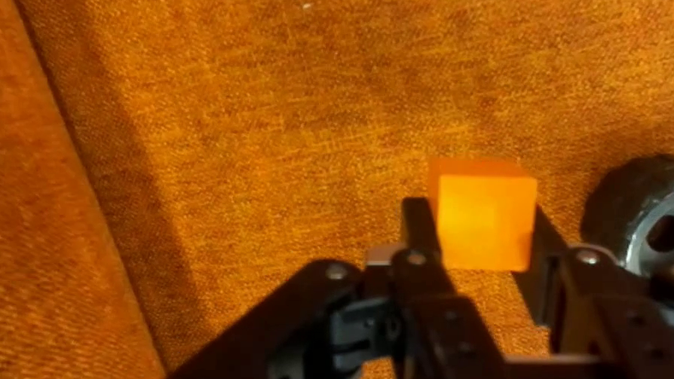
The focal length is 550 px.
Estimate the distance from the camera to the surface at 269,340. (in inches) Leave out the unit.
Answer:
3.9
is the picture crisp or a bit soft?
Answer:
a bit soft and blurry
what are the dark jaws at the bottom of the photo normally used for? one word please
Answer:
gripping
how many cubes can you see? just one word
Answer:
one
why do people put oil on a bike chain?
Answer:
it cuts down friction and helps stop the chain from rusting.
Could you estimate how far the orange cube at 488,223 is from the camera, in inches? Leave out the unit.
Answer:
5.7
